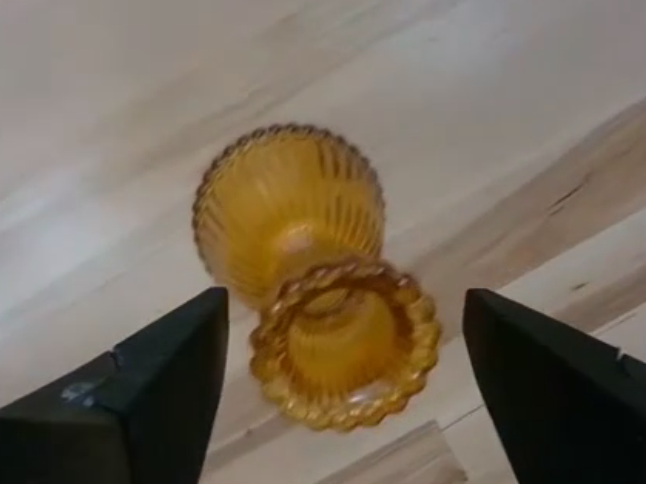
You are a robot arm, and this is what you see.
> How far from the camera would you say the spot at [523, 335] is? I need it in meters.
Around 0.082 m.
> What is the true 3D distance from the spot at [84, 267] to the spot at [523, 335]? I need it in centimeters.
Just about 15.9 cm.
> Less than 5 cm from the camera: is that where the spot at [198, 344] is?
No.
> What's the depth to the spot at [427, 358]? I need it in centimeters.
The depth is 10.7 cm.
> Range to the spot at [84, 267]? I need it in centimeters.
The depth is 18.3 cm.
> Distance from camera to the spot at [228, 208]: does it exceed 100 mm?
Yes.
